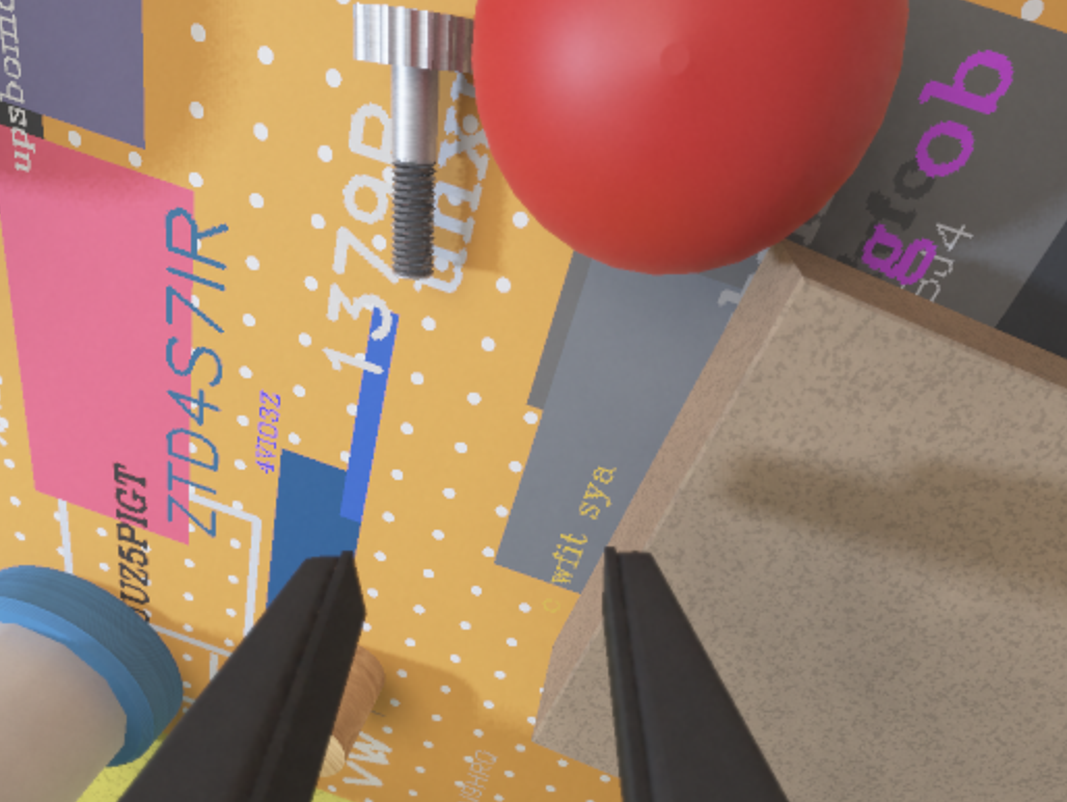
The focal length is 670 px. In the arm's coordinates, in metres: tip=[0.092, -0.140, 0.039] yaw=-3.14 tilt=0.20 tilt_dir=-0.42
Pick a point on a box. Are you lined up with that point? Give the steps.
Box: at (955, 570)
Spot straight below the gripper: (569, 363)
Gap right in the picture ≈ 0.086 m
Gap up in the picture ≈ -0.026 m
Picture right, in the arm's axes = (cos(yaw), sin(yaw)) = (cos(-3.14), sin(-3.14)) = (-1.000, -0.002)
Picture up, in the arm's axes = (-sin(yaw), cos(yaw)) = (0.002, -1.000)
Move = gap right * picture right + gap up * picture up = 0.086 * (-1.000, -0.002) + (-0.026) * (0.002, -1.000) = (-0.086, 0.026) m
Goal = tip + move = (0.092, -0.140) + (-0.086, 0.026) = (0.006, -0.114) m
Length of the move = sqrt((-0.086)^2 + 0.026^2) = 0.090 m
Lined up (within 0.02 m)? 0.090 >= 0.02, so no
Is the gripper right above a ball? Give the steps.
Ball: at (684, 86)
Spot straight below the gripper: (569, 363)
Gap right in the picture ≈ 0.024 m
Gap up in the picture ≈ 0.063 m
Picture right, in the arm's axes = (cos(yaw), sin(yaw)) = (cos(-3.14), sin(-3.14)) = (-1.000, -0.002)
Picture up, in the arm's axes = (-sin(yaw), cos(yaw)) = (0.002, -1.000)
Move = gap right * picture right + gap up * picture up = 0.024 * (-1.000, -0.002) + 0.063 * (0.002, -1.000) = (-0.024, -0.063) m
Goal = tip + move = (0.092, -0.140) + (-0.024, -0.063) = (0.068, -0.203) m
Length of the move = sqrt((-0.024)^2 + (-0.063)^2) = 0.067 m
Lined up (within 0.02 m)? 0.067 >= 0.02, so no
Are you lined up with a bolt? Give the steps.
Bolt: at (414, 113)
Spot straight below the gripper: (569, 363)
Gap right in the picture ≈ -0.030 m
Gap up in the picture ≈ 0.059 m
Picture right, in the arm's axes = (cos(yaw), sin(yaw)) = (cos(-3.14), sin(-3.14)) = (-1.000, -0.002)
Picture up, in the arm's axes = (-sin(yaw), cos(yaw)) = (0.002, -1.000)
Move = gap right * picture right + gap up * picture up = -0.030 * (-1.000, -0.002) + 0.059 * (0.002, -1.000) = (0.030, -0.059) m
Goal = tip + move = (0.092, -0.140) + (0.030, -0.059) = (0.122, -0.199) m
Length of the move = sqrt(0.030^2 + (-0.059)^2) = 0.066 m
Lined up (within 0.02 m)? 0.066 >= 0.02, so no
